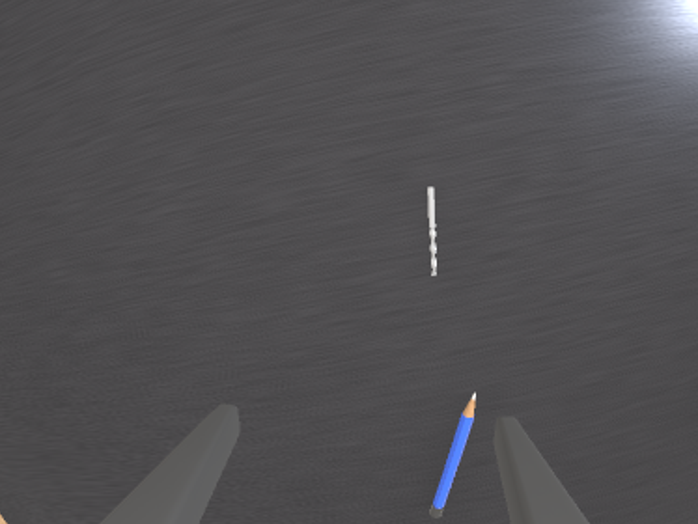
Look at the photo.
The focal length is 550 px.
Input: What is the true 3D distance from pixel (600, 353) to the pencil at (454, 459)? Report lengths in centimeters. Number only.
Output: 13.2
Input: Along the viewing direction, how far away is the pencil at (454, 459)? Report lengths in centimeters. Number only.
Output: 38.4
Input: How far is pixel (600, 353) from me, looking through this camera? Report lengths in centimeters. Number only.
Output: 35.7
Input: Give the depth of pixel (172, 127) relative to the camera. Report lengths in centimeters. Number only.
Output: 33.1
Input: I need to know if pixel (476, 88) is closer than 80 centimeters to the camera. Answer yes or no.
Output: yes
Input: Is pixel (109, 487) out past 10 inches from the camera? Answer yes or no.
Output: yes
